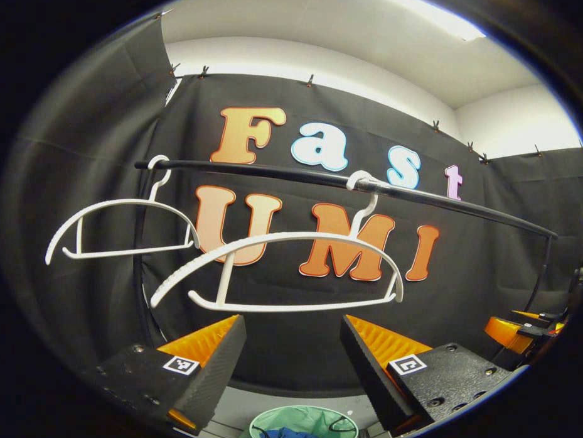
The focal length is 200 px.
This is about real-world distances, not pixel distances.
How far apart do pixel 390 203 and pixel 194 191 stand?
2.533 ft

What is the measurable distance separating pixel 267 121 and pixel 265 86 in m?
0.25

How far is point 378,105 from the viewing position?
79.5cm

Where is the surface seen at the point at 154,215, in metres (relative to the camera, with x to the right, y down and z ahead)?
(-0.555, -0.016, 0.677)

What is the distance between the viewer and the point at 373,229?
74.2 centimetres

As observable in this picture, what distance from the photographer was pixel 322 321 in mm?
735

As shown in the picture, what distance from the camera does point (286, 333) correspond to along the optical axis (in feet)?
2.36

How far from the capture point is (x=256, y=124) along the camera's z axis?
0.71 meters

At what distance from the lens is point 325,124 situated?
29.36 inches

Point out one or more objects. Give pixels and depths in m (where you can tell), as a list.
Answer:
- black rail (334, 179): 0.234 m
- blue garment (287, 437)

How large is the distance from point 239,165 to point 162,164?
15.4 cm

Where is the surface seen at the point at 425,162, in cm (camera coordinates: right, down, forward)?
(64.6, -31.3, 77.5)

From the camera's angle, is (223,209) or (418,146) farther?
(418,146)

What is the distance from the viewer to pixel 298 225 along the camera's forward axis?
707mm

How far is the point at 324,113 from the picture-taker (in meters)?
0.75

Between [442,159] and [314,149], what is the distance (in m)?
0.70
